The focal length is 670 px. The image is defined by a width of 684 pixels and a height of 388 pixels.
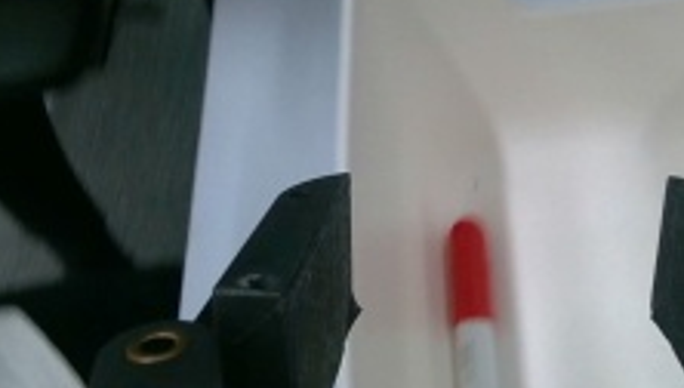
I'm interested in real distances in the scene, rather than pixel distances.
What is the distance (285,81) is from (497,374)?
0.626ft

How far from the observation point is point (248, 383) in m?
0.074

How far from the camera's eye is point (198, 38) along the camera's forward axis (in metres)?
1.353

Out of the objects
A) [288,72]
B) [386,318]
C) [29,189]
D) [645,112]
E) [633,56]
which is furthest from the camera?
[29,189]

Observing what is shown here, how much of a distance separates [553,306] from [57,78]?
0.277m

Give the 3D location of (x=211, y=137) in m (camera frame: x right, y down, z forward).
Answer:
(-0.066, -0.030, 0.358)

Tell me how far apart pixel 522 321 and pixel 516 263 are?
0.085 ft

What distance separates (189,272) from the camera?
1.066ft

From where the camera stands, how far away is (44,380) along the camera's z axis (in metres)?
0.404

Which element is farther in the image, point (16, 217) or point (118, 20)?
point (118, 20)

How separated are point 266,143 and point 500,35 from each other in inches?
5.63

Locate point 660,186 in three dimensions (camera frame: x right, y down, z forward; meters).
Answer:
(0.141, -0.003, 0.280)

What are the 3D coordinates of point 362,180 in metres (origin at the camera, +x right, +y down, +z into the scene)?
(0.005, -0.003, 0.166)

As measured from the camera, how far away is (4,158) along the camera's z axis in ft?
1.581

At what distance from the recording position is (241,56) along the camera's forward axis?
0.378m

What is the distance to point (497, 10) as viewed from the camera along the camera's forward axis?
0.780 ft

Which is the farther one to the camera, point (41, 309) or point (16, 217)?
point (16, 217)

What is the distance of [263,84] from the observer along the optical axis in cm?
36.5

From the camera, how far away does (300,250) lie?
8.1cm

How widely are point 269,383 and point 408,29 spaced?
17.6 centimetres

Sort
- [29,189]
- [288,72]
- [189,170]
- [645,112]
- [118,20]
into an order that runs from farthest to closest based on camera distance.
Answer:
[118,20] > [189,170] > [29,189] > [288,72] > [645,112]

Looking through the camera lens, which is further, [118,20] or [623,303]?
[118,20]

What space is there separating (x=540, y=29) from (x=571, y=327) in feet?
0.398
